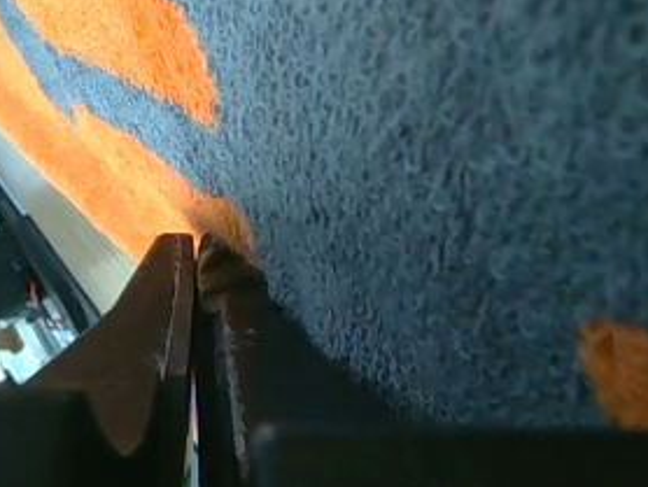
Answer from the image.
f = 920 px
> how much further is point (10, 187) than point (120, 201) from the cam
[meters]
0.385
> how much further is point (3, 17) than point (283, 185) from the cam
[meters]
0.090
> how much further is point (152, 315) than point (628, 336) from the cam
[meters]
0.036
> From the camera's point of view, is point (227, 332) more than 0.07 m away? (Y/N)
Y
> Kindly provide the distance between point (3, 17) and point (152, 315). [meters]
0.121
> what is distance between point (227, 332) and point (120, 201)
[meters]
0.096
